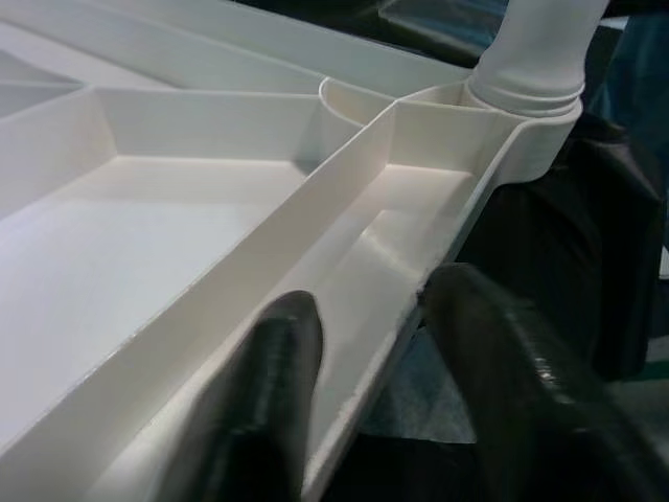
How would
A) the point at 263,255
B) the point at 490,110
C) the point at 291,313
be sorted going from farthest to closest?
1. the point at 490,110
2. the point at 263,255
3. the point at 291,313

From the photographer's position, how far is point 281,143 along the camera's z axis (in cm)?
18.9

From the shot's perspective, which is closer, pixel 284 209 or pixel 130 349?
pixel 130 349

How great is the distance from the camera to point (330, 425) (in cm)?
9.5

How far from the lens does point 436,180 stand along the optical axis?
19.4cm

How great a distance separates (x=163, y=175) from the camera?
0.185 metres

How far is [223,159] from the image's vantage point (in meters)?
0.194

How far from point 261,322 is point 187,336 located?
0.038m

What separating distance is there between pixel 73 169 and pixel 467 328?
17.6cm

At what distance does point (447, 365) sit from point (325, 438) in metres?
0.030

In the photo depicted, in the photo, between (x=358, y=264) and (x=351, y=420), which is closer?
(x=351, y=420)

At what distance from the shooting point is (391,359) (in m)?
0.102

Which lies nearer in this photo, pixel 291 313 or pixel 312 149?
pixel 291 313

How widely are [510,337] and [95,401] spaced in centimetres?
8.4

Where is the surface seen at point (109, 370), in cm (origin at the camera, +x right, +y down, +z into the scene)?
(-5.0, 2.6, 9.1)

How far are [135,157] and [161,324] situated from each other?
122 millimetres

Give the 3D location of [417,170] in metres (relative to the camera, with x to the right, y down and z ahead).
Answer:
(0.037, -0.037, 0.197)

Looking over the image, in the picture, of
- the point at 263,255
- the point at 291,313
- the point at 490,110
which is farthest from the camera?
the point at 490,110

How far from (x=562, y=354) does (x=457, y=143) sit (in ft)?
0.486

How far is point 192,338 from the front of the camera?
0.108 meters

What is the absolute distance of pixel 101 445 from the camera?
92mm

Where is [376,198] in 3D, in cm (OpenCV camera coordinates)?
(1.6, -2.2, 17.6)

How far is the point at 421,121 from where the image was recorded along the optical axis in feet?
0.626
